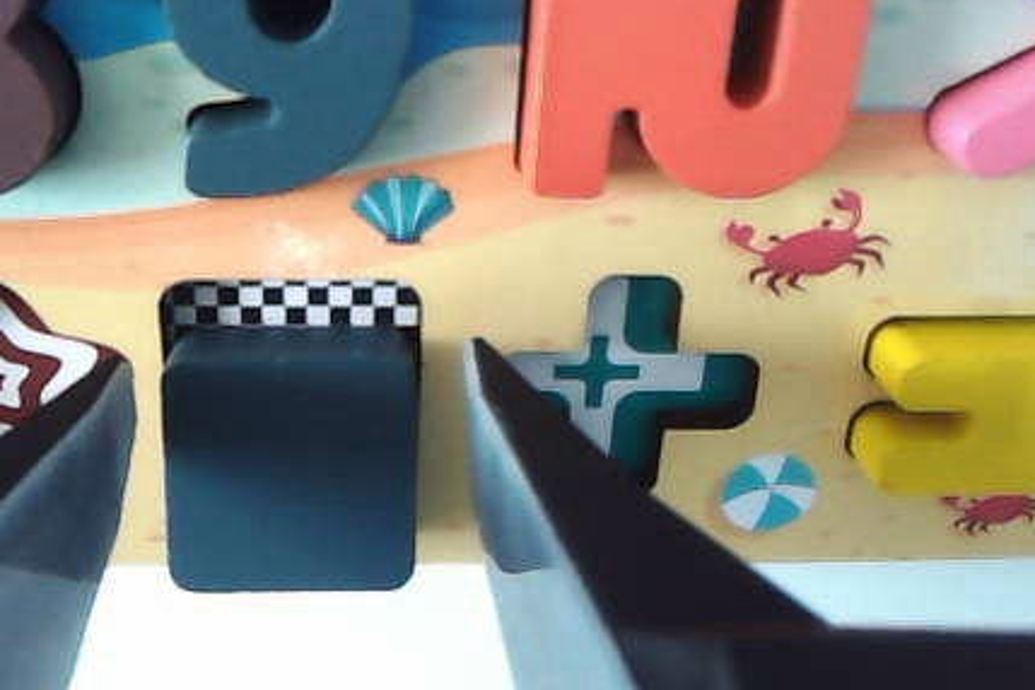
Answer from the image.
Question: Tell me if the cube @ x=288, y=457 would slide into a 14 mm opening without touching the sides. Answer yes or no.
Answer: no

